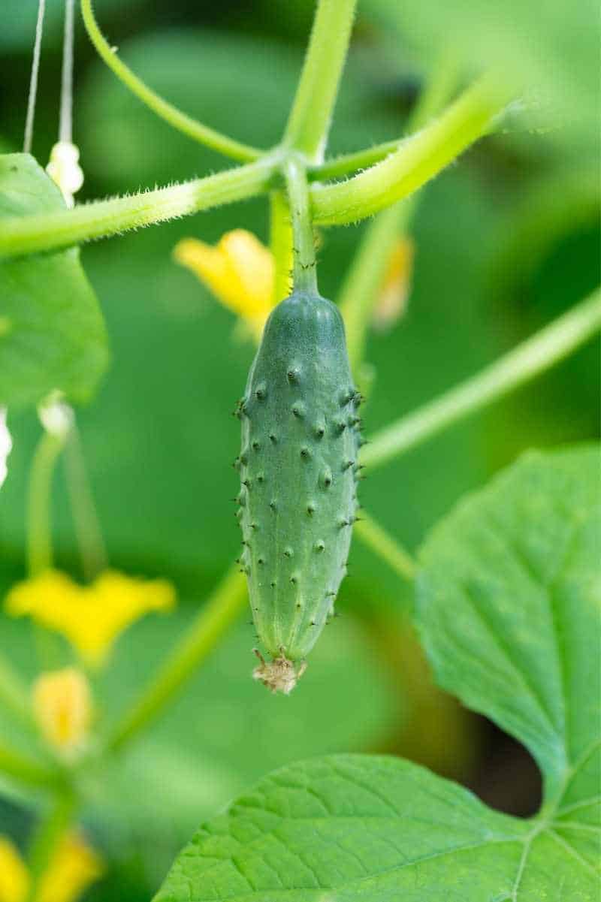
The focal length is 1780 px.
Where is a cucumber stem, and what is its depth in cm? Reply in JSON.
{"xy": [300, 227], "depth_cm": 34.1}
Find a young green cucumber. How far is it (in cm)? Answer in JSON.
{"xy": [297, 480], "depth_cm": 33.0}
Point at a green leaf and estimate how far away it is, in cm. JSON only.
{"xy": [523, 607], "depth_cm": 43.1}
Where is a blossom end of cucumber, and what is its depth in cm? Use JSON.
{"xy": [279, 672], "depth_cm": 33.2}
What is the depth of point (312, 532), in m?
0.330
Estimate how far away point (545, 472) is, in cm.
44.8
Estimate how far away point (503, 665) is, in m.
0.426
